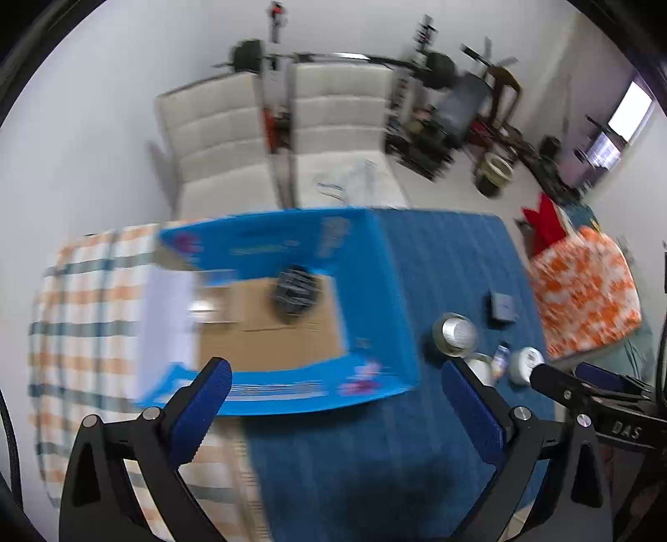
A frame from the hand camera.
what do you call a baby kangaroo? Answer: a joey
Compute the depth of the spot at pixel x=207, y=302 in camera coordinates. Measure in centimetres. Answer: About 37.9 cm
Depth estimate for the blue cardboard box at x=374, y=292, please. Measure in centimetres. Answer: About 31.9 cm
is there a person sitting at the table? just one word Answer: no
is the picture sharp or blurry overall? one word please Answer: blurry
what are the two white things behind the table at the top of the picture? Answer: they're white padded chairs.
What is the depth value of the spot at pixel x=132, y=273 in centimetres? Answer: About 39.0 cm
